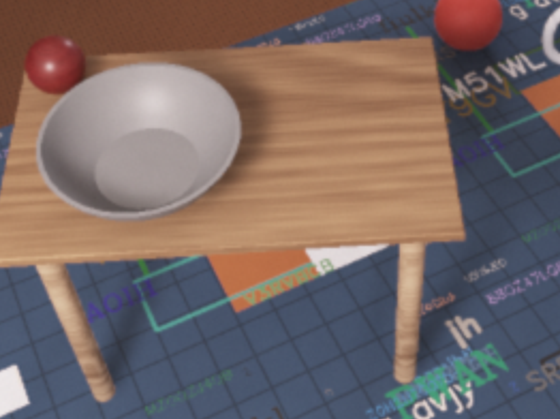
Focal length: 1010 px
Operator: Camera-to-bowl at 137,142 range?
A. 10.1 centimetres B. 18.8 centimetres C. 35.1 centimetres D. 65.6 centimetres
Robot: D. 65.6 centimetres
Operator: Along the viewing direction, how far away is the ball at 54,65?
A. 66.1 centimetres B. 43.0 centimetres C. 101.6 centimetres
Robot: A. 66.1 centimetres
Operator: Distance of pixel 178,78 from the lens?
A. 65.3 centimetres B. 122.5 centimetres C. 229.7 centimetres
Robot: A. 65.3 centimetres
Operator: So how far is pixel 178,78 from the ball at 54,65?
A. 5.6 centimetres B. 3.9 centimetres C. 8.2 centimetres
Robot: C. 8.2 centimetres
